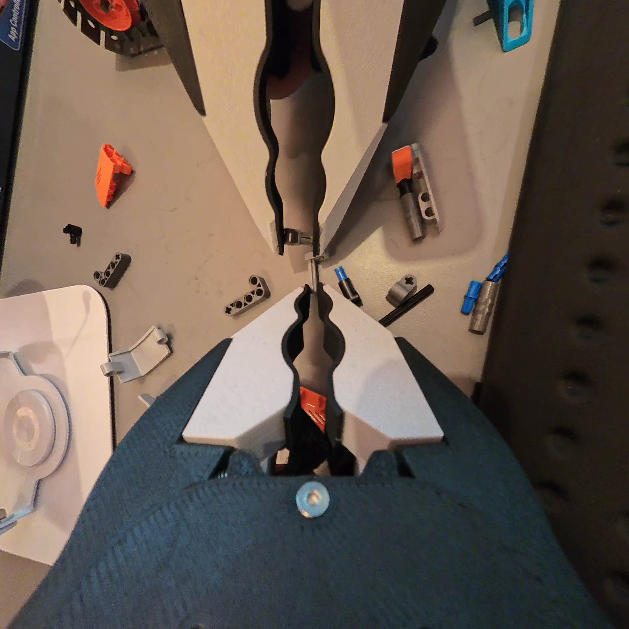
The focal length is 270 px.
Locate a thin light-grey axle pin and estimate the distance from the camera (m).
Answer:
(315, 274), 0.154 m

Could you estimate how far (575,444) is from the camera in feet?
0.324

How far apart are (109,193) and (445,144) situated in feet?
0.768

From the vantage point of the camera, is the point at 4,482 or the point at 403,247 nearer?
the point at 403,247

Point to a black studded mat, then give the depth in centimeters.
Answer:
(563, 306), 10.2 centimeters

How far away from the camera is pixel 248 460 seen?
0.058 meters

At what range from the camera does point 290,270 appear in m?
0.163

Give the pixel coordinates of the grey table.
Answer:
(177, 210)

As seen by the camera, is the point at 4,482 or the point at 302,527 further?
the point at 4,482

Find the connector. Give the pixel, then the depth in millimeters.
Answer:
(298, 236), 134 millimeters

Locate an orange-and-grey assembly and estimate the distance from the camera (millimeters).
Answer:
[412,193], 135 millimeters

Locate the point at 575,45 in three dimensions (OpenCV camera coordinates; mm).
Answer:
(107, -110, 108)

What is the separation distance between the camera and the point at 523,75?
127mm

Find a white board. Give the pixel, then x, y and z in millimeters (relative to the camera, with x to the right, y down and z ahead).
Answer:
(50, 374), at (-222, 50, 224)

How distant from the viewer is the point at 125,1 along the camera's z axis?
18.0 centimetres

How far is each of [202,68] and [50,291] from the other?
24.1cm

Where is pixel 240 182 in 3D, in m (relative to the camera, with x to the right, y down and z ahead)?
(-0.031, -0.056, 0.111)

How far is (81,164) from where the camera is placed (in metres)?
0.222

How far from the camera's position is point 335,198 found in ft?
0.375

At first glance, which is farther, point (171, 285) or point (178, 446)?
point (171, 285)

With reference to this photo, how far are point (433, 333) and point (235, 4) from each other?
0.474ft

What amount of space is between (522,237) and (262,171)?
0.114m

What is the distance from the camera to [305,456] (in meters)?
0.151
